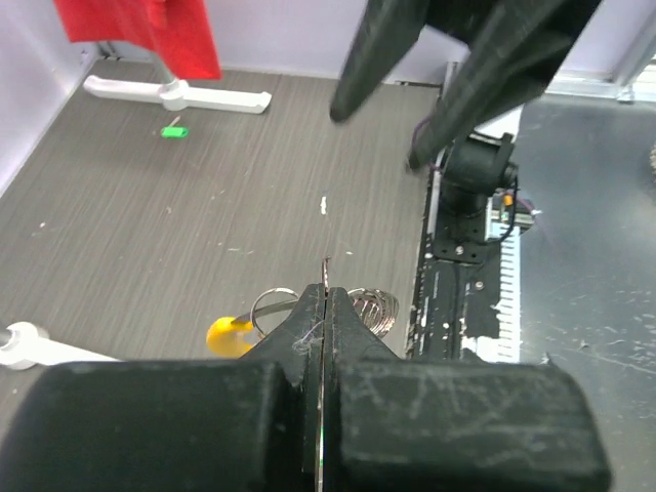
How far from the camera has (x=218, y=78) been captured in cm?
59.7

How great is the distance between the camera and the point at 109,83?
0.76m

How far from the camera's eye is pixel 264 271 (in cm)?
57.2

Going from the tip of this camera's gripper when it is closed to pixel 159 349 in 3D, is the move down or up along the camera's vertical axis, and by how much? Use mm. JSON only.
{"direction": "down", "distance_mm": 118}

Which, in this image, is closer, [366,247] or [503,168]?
[503,168]

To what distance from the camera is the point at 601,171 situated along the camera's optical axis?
0.61 metres

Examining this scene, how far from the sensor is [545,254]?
0.55 meters

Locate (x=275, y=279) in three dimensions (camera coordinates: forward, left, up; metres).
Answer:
(0.565, 0.074, -0.044)

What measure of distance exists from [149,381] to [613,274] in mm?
634

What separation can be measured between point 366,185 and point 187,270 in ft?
0.98

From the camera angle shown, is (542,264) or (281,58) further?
(281,58)

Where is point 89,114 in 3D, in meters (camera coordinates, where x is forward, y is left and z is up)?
(0.749, 0.449, 0.251)

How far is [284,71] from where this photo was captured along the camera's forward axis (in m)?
0.77

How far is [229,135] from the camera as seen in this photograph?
697 millimetres

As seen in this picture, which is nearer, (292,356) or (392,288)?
(292,356)

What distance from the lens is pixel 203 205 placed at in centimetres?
63.2

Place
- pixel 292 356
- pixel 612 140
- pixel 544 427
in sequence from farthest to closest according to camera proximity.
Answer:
pixel 612 140 > pixel 292 356 > pixel 544 427

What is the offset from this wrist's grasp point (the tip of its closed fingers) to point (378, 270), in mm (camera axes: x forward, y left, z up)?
(411, -72, -14)

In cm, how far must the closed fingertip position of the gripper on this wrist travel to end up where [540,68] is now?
12.8

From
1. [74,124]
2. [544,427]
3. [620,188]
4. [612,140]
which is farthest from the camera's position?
[74,124]

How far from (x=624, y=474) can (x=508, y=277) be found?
0.797ft

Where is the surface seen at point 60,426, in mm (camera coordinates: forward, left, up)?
(32, 22, -15)

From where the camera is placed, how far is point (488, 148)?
463mm

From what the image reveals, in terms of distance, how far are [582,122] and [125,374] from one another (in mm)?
787

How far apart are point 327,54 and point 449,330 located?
549 millimetres

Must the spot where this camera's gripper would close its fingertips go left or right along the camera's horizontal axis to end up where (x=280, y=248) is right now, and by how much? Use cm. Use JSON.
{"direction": "left", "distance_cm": 6.7}

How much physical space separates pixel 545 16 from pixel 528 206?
50.9 cm
